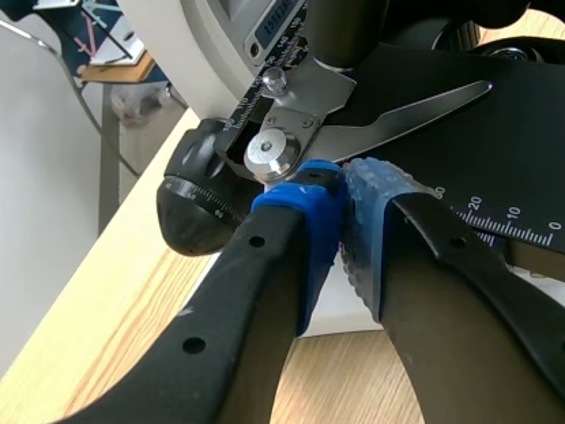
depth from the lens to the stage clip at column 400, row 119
roughly 0.156 metres

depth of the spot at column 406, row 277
roughly 0.103 metres

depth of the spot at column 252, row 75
roughly 0.213 metres

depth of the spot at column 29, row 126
roughly 1.335 metres

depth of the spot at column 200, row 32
roughly 0.193 metres

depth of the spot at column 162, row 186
roughly 0.247 metres

